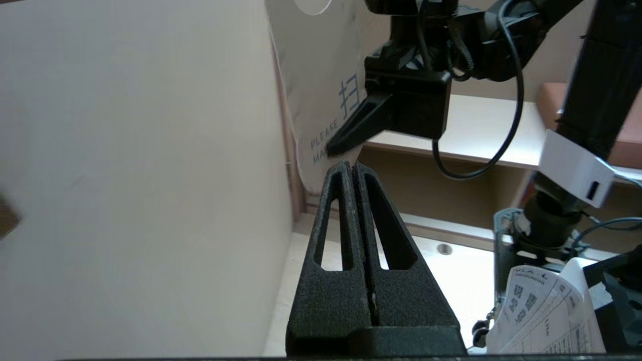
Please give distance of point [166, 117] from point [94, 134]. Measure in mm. It's about 121 mm.
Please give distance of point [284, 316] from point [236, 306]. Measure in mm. It's about 345 mm.
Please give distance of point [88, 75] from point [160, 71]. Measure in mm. It's about 115 mm.
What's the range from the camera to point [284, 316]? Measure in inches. Point [284, 316] sits about 41.8 in away.
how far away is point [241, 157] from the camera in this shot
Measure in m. Close to 0.712 m.
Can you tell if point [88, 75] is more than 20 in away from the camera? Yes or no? No.
